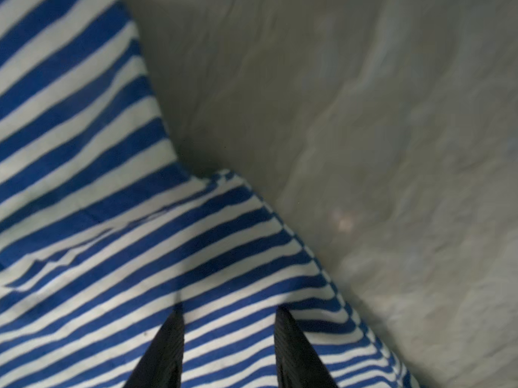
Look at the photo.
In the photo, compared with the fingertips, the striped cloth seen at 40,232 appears higher.
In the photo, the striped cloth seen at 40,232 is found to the left of the gripper.
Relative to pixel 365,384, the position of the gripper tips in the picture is higher.
